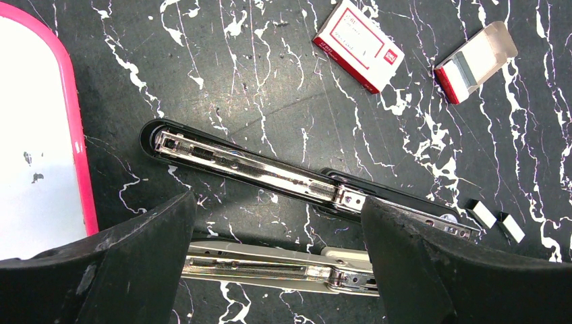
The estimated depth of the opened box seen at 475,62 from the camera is two hundred sixty-four millimetres.
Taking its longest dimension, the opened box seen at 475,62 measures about eighty-two millimetres.
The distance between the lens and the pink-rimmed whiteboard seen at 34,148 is one hundred thirty-five millimetres.
